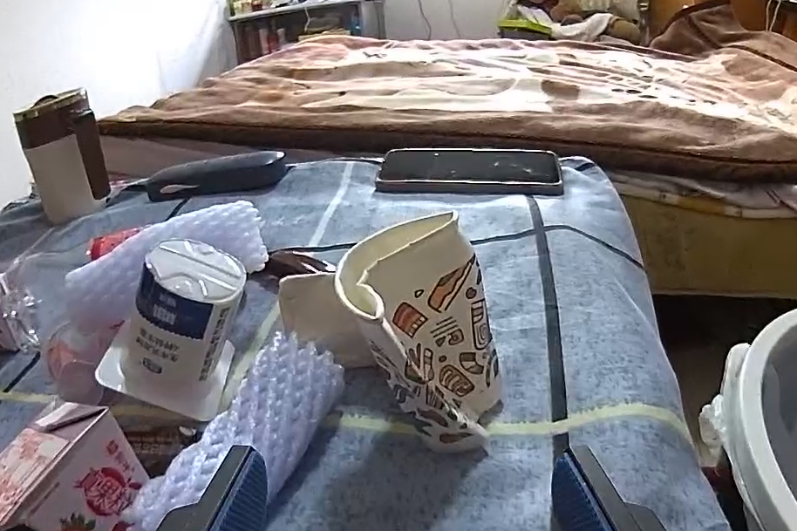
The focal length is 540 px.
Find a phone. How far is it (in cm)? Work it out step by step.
Position in the image: (470, 170)
Edges: (379, 170), (561, 172)
Span in the image = √((561 - 379)² + (172 - 170)²) = 182 px
Actual span ≈ 16.0 cm
Depth = focal length × actual span / span in the image = 540 × 16.0 / 182 = 47.5 cm
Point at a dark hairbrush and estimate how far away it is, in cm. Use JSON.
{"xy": [217, 174], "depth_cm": 47.5}
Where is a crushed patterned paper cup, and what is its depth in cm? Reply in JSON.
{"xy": [426, 338], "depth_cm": 20.6}
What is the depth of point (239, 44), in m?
2.456
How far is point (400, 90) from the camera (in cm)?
108.0
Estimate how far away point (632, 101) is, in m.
0.924
